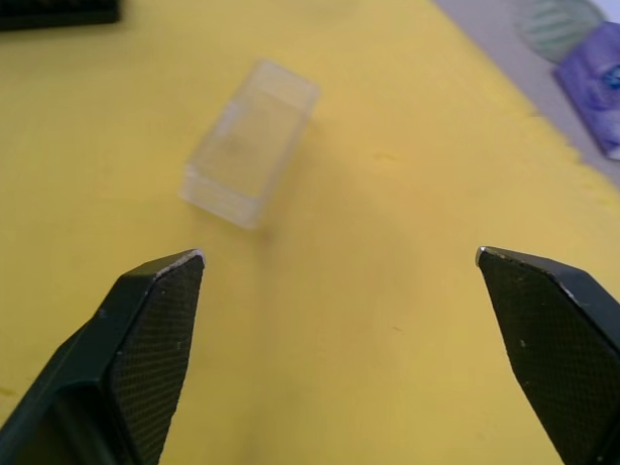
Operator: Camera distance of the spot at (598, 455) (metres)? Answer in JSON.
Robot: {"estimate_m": 0.063}
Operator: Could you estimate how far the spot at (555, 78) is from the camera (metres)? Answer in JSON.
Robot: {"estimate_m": 0.396}
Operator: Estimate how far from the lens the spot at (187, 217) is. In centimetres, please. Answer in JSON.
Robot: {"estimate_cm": 17.3}
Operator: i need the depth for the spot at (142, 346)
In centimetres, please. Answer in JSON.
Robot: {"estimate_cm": 6.6}
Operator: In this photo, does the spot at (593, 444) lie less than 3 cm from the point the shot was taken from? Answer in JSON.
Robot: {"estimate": false}
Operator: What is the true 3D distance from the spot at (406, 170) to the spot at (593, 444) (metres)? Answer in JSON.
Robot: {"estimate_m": 0.182}
